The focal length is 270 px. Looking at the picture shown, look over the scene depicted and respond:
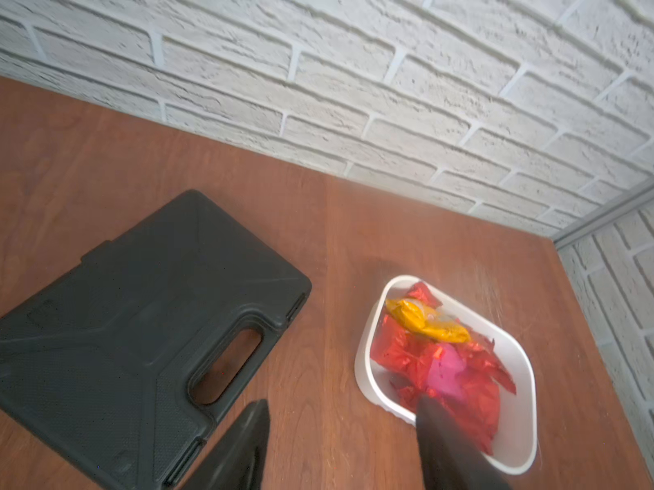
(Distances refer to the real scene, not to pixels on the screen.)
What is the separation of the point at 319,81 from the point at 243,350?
36.8 centimetres

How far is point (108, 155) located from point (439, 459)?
502mm

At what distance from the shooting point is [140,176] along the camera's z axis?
40.5 centimetres

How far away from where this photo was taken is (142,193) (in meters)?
0.393

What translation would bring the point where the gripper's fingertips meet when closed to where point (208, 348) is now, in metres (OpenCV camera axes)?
(-0.117, 0.039, 0.171)

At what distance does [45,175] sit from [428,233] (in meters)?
0.580

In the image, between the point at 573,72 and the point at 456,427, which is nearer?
the point at 456,427

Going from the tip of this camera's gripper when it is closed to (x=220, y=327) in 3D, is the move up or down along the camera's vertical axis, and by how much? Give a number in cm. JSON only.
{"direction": "down", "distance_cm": 2.3}

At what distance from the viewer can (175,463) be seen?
8.71 inches

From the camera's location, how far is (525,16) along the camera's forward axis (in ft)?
1.105

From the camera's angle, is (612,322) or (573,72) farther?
(612,322)

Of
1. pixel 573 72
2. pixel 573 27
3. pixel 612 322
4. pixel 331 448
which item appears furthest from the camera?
pixel 612 322

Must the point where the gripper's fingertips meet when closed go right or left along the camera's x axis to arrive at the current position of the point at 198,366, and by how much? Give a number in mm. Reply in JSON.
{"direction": "left", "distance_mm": 123}

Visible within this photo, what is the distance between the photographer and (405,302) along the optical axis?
34.4 centimetres

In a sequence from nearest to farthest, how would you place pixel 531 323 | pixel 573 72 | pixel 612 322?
pixel 573 72, pixel 531 323, pixel 612 322

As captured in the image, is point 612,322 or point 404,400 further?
point 612,322

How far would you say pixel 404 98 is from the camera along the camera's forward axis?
1.407 feet

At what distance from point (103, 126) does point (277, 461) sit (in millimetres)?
483

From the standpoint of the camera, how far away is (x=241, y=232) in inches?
13.12

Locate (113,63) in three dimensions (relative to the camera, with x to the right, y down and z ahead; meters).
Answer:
(-0.299, -0.240, 0.416)

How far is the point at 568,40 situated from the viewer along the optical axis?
353 mm

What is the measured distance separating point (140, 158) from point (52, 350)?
0.273 metres

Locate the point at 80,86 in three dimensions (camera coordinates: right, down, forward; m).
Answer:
(-0.368, -0.223, 0.444)

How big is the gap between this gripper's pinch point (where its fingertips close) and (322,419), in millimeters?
270

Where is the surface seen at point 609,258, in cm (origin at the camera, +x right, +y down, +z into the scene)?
(64.7, 2.8, 58.6)

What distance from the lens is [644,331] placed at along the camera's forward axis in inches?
19.81

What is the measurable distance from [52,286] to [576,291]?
0.936 meters
